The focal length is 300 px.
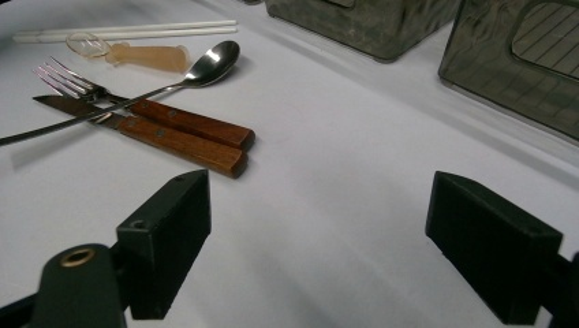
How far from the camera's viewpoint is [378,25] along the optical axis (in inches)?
8.06

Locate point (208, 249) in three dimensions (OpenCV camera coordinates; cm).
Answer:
(-3.9, 4.1, 14.2)

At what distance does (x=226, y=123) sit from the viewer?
0.598ft

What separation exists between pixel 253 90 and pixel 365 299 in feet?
0.517

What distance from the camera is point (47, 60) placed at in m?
0.287

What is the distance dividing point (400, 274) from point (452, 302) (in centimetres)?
2.1

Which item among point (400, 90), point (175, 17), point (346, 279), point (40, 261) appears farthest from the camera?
point (175, 17)

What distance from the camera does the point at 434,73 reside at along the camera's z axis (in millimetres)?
205

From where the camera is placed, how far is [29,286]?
138mm

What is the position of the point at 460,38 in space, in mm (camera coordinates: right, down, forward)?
(101, -73, 173)

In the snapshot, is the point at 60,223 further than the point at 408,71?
No

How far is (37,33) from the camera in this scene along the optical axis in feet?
1.050

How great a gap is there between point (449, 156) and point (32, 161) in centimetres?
26.2

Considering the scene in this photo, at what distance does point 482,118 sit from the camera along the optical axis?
6.85 inches

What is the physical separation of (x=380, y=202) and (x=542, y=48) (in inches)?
7.00

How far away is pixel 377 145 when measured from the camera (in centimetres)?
17.1

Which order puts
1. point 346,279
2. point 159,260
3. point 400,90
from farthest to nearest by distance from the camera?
point 400,90, point 346,279, point 159,260

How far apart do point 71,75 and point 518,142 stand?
0.330 metres

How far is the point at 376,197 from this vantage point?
0.149 metres

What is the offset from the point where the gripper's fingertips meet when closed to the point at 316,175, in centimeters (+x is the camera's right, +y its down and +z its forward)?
(0.6, 0.0, 5.0)

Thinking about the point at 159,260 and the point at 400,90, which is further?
the point at 400,90

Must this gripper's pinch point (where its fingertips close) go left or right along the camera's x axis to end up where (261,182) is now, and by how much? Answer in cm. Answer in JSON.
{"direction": "left", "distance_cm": 2.4}

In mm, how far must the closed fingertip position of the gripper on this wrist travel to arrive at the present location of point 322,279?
45

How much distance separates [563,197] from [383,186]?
80 millimetres

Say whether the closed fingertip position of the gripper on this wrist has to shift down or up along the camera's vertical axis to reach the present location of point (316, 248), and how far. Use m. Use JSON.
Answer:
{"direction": "down", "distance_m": 0.032}

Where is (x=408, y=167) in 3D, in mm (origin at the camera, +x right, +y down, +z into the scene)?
(64, 2, 158)

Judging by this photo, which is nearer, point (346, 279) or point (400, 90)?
point (346, 279)
